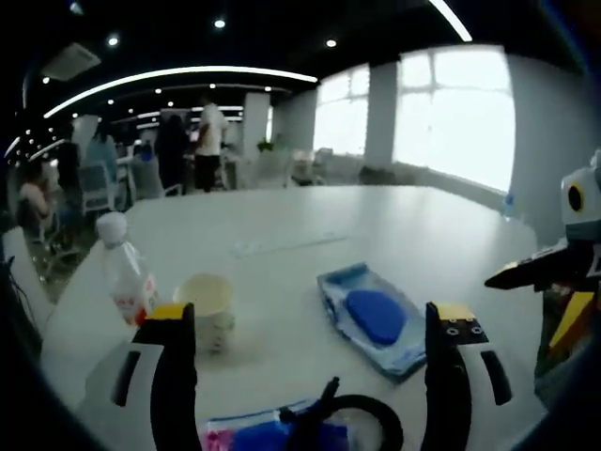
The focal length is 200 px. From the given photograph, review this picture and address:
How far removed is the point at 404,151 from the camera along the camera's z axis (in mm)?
2402

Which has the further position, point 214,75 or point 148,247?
point 214,75

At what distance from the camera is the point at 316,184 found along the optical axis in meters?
2.639

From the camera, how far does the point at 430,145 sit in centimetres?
202.3

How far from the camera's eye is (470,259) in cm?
42.4

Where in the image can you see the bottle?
(125, 279)

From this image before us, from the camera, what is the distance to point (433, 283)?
13.36 inches

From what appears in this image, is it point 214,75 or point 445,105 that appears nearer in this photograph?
point 445,105

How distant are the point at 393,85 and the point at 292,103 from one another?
3619mm

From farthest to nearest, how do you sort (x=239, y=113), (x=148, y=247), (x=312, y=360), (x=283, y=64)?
(x=239, y=113) → (x=283, y=64) → (x=148, y=247) → (x=312, y=360)

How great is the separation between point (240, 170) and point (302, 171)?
1.019m

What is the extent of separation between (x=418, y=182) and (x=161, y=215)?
259.6 centimetres

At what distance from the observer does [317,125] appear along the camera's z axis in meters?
4.186

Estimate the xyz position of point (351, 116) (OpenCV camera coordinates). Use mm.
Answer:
(790, -1898, 3232)

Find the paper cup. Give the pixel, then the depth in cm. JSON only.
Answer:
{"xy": [208, 305], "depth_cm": 18.0}

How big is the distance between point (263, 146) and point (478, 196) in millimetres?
3381

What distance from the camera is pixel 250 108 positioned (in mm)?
4757

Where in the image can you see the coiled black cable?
[350, 427]

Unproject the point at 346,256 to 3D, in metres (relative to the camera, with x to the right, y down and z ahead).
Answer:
(0.086, 0.080, 0.433)

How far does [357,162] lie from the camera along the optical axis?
251.2 centimetres
